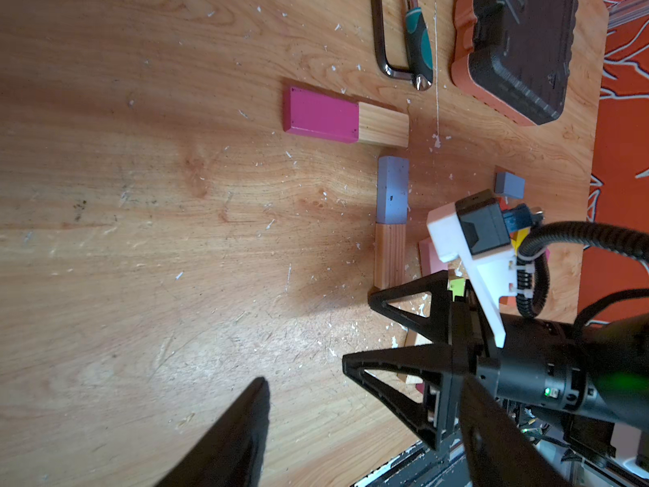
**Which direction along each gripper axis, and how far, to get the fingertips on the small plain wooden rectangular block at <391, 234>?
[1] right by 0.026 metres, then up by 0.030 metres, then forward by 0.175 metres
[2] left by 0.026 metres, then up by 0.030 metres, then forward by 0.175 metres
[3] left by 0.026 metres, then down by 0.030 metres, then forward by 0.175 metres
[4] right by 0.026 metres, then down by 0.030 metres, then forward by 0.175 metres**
4

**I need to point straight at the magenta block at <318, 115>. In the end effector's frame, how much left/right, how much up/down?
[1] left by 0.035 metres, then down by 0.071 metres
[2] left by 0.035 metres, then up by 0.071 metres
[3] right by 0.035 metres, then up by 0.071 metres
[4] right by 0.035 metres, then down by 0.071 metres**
2

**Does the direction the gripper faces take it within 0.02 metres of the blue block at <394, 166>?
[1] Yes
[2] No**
2

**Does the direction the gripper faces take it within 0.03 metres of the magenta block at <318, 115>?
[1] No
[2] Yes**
1

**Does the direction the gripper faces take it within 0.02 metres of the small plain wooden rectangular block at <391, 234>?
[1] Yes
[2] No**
2

